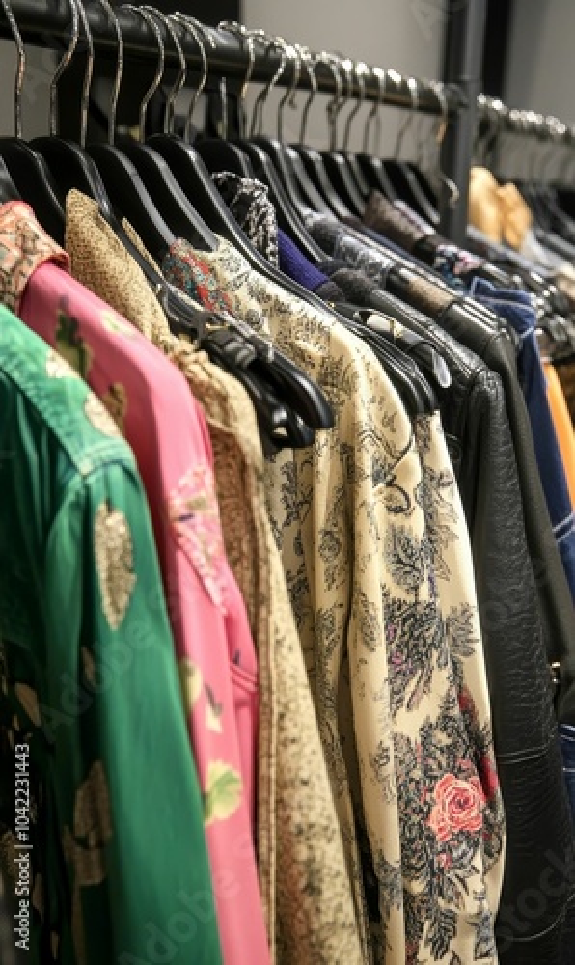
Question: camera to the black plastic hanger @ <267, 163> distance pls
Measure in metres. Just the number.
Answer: 1.62

